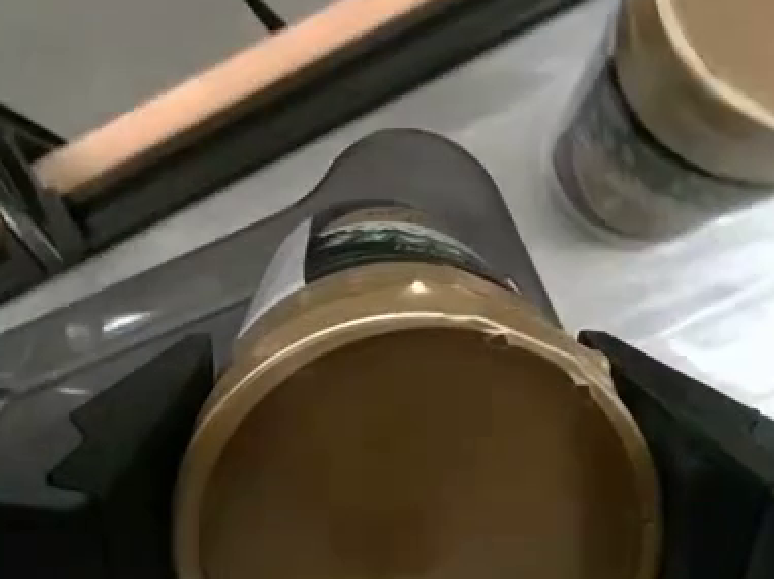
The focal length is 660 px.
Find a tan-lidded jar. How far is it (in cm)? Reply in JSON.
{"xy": [417, 470], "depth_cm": 8.2}
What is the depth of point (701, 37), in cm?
11.3
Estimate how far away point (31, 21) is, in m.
1.277
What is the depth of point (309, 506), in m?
0.082
